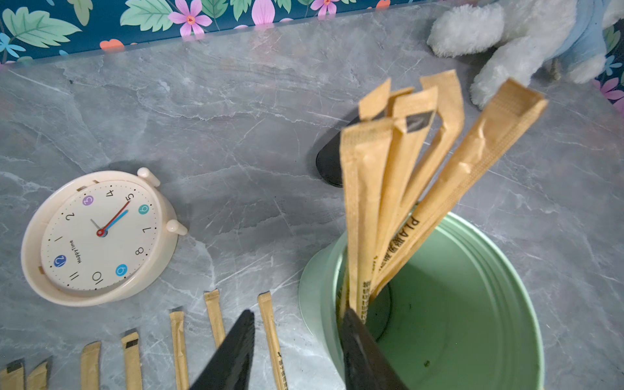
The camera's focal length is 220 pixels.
Say whether the clock is less than 0.1 m from the pincer tips.
nope

